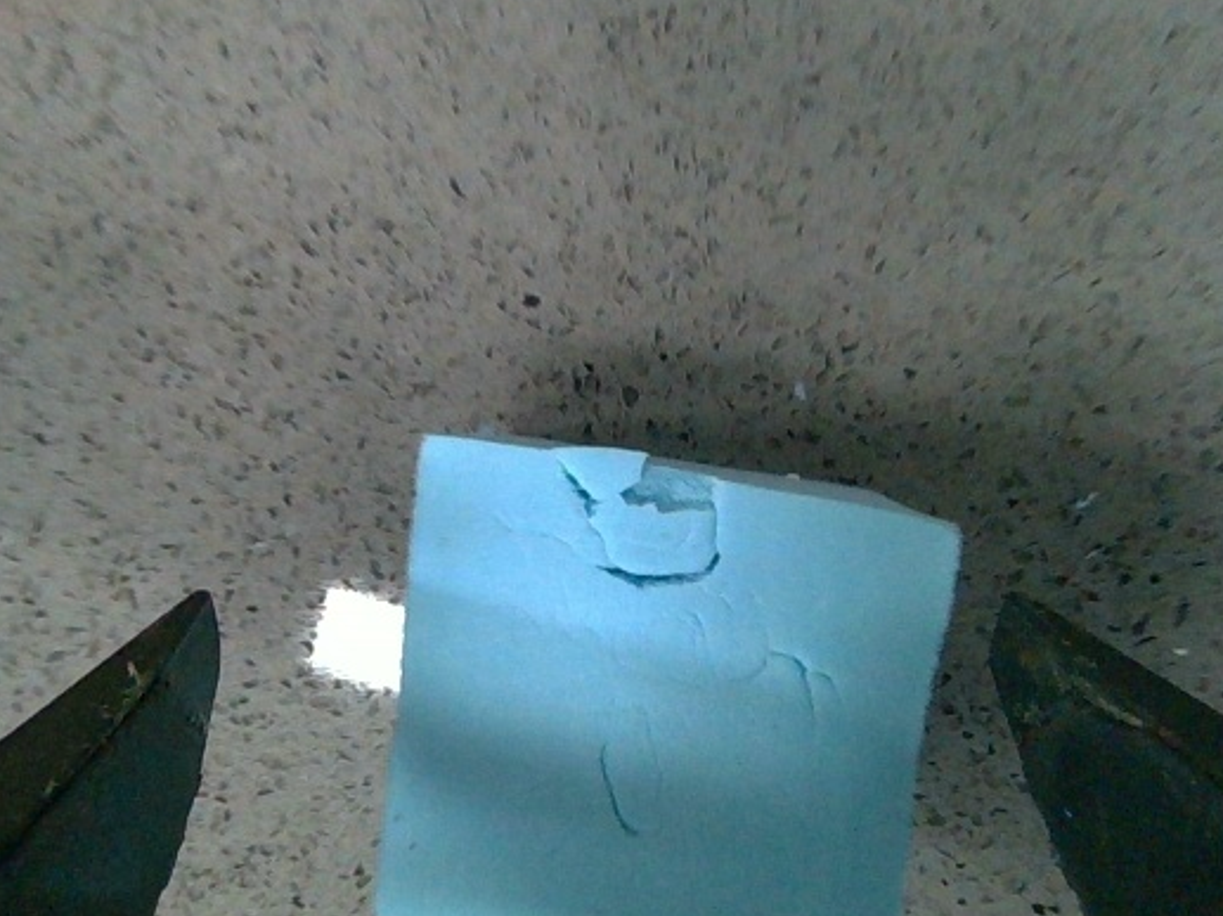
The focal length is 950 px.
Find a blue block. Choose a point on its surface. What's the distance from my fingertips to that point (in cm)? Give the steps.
Where the fingertips would meet: pixel (584, 618), depth ≈ 10.0 cm
Blue block: pixel (668, 661), depth ≈ 10.1 cm
Ahead = object depth - fingertip depth = 10.1 - 10.0 = 0.1 cm
Right of the fingertips ≈ 0.9 cm
Down from the fingertips ≈ 0.5 cm
Distance = √(ahead² + right² + down²) = √(0.1² + 0.9² + 0.5²) = 1.0 cm
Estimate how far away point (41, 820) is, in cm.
6.8
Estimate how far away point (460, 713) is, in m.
0.106
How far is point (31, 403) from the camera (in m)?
0.186
